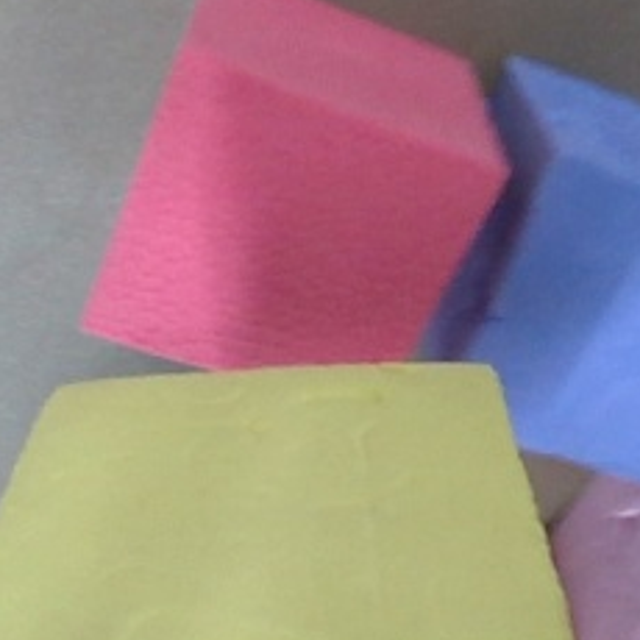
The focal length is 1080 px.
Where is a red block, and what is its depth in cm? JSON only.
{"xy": [315, 185], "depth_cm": 18.3}
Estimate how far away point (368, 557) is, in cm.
11.3
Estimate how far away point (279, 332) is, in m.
0.197
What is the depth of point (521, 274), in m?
0.195
